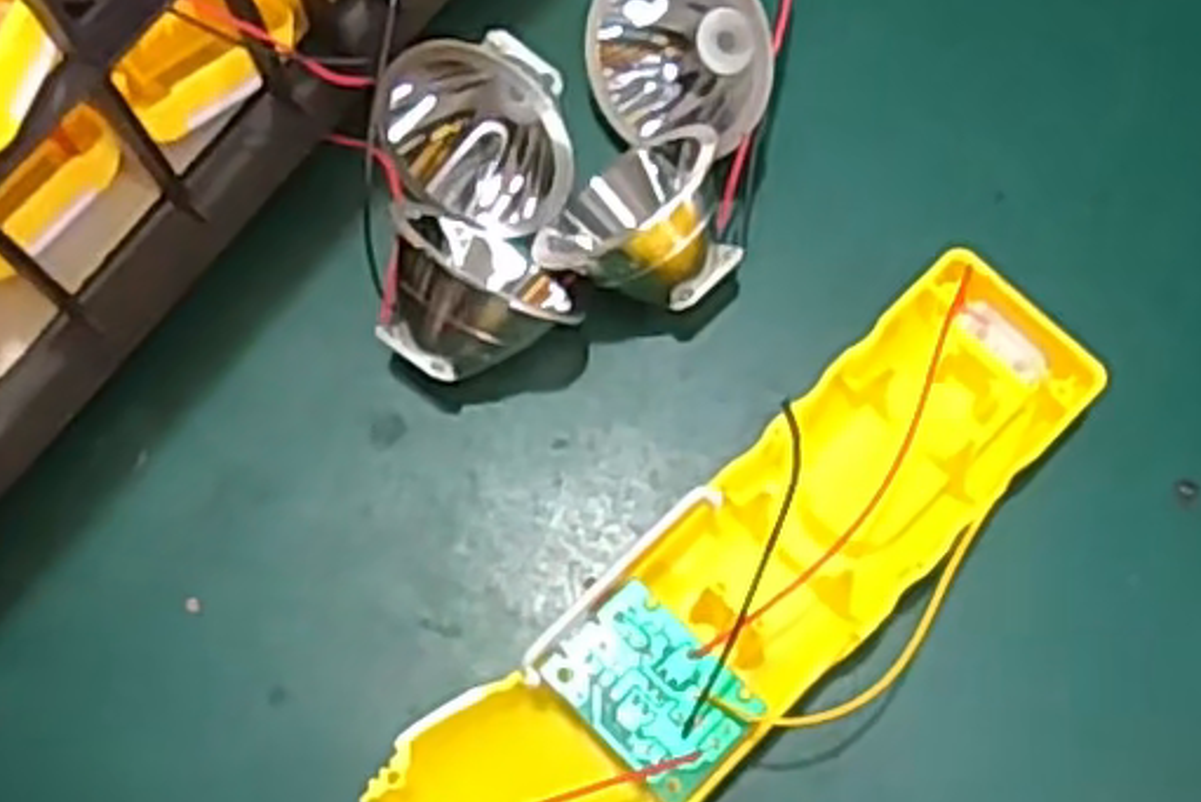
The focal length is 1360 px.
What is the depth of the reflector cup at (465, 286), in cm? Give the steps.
Opposite edges: (378, 318), (577, 318)
True size ≈ 4.1 cm
Size in the image = 577 − 378 = 199 px
Depth = focal length × true size / size in the image = 1360 × 4.1 / 199 = 28.0 cm
